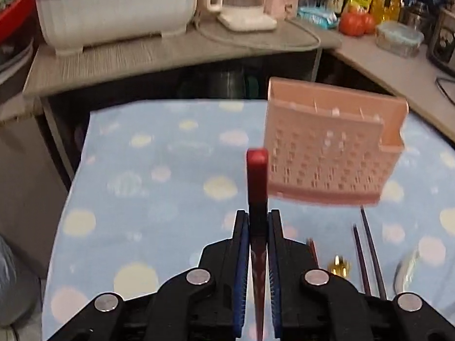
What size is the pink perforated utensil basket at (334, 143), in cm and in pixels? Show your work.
Real size: about 15.9 cm
Edges: (325, 203), (340, 87)
Apparent size = sqrt((340 - 325)^2 + (203 - 87)^2) = 117 px
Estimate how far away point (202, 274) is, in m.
0.071
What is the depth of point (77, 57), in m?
0.576
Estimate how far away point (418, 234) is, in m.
0.371
